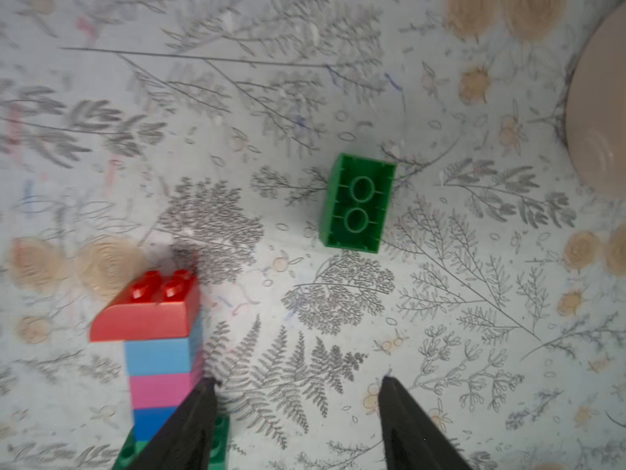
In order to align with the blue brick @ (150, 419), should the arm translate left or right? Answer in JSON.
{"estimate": "left"}
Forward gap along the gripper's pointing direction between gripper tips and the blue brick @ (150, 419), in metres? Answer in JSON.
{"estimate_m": 0.031}
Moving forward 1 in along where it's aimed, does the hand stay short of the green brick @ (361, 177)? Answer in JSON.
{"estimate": true}
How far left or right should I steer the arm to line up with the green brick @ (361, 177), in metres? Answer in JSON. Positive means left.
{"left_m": -0.033}
